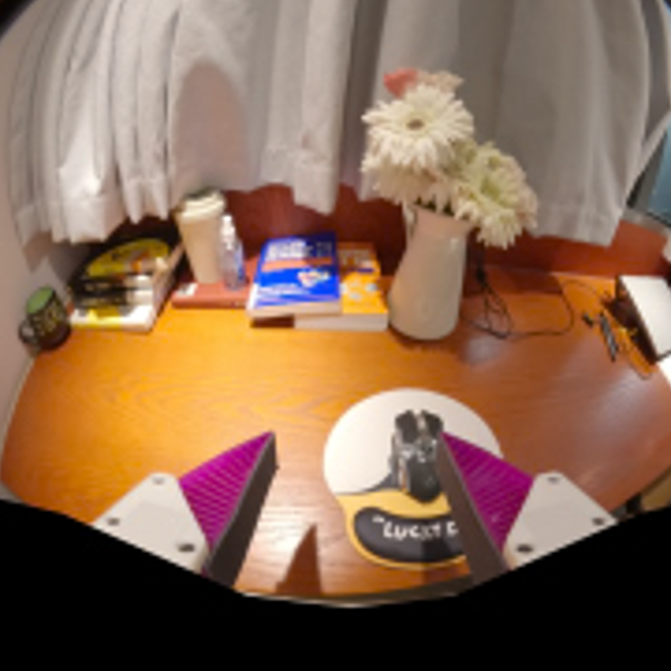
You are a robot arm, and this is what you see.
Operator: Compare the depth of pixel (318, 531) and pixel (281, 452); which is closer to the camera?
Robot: Pixel (318, 531)
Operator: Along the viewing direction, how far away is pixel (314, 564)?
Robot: Approx. 11.2 inches
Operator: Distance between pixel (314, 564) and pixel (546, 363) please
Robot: Approx. 19.1 inches
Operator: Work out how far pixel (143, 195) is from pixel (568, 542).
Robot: Approx. 21.6 inches
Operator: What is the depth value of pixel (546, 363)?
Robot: Approx. 19.3 inches
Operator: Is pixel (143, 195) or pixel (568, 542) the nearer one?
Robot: Pixel (568, 542)
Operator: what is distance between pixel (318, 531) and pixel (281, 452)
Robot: Approx. 4.3 inches
